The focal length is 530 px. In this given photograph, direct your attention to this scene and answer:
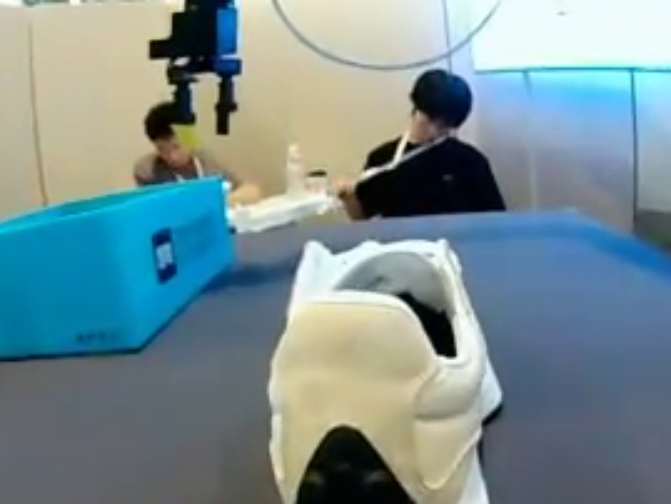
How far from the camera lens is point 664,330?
393 mm

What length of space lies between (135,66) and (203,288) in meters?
2.270

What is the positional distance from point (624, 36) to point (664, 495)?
1952 millimetres

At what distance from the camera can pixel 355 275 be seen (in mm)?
234

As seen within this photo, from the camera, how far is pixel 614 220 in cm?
205.4

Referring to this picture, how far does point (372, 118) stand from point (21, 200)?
1691 mm

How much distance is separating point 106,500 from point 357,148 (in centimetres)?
222.7

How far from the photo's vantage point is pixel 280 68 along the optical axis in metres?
2.424

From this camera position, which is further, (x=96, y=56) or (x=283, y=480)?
(x=96, y=56)

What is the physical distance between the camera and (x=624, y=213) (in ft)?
6.648

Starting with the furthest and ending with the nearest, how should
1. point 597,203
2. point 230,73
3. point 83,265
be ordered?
1. point 597,203
2. point 230,73
3. point 83,265

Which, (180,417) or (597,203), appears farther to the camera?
(597,203)

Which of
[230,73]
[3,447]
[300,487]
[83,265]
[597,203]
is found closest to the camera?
[300,487]

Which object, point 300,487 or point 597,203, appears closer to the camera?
point 300,487

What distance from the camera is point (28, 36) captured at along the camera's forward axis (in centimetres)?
209.0

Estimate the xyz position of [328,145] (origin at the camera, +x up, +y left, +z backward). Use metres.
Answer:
(0.493, 0.039, -2.422)

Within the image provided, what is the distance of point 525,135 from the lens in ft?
6.828

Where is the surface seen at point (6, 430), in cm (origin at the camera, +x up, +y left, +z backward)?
(-12.9, 26.5, -34.2)

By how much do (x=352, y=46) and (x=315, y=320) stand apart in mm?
2362

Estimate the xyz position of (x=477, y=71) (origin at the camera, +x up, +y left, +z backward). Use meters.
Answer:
(0.742, -0.553, -1.991)

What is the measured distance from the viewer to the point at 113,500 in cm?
25.3

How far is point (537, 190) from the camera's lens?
211.8 cm

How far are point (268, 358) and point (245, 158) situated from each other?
221.4 centimetres
